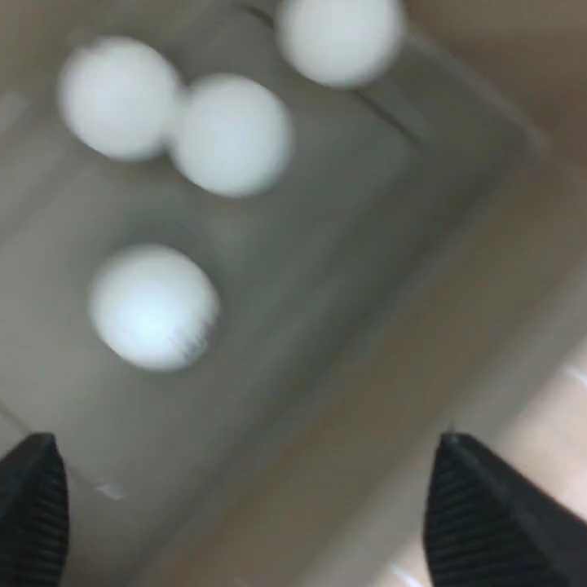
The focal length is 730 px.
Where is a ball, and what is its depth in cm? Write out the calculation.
Location: (120, 80)
Edge pixels: (59, 77), (173, 115)
Apparent size = √((173 − 59)² + (115 − 77)²) = 120 px
Real size ≈ 4.3 cm
Depth = focal length × real size ÷ apparent size = 730 × 4.3 ÷ 120 = 26.2 cm
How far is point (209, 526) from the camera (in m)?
0.26
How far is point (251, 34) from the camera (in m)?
0.29
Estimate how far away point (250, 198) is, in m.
0.28
